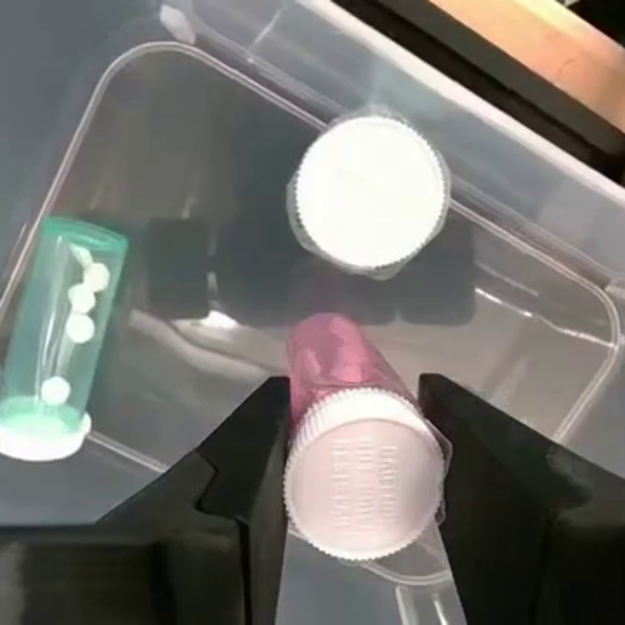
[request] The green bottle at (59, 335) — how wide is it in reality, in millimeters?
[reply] 26 millimeters
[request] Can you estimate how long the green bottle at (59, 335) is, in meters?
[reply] 0.067 meters
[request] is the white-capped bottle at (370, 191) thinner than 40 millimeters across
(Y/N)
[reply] Y
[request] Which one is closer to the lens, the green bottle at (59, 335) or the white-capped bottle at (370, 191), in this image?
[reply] The white-capped bottle
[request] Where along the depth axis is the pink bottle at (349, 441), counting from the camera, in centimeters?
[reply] 8.1 centimeters
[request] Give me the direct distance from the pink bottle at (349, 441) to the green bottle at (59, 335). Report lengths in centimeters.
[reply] 10.6 centimeters
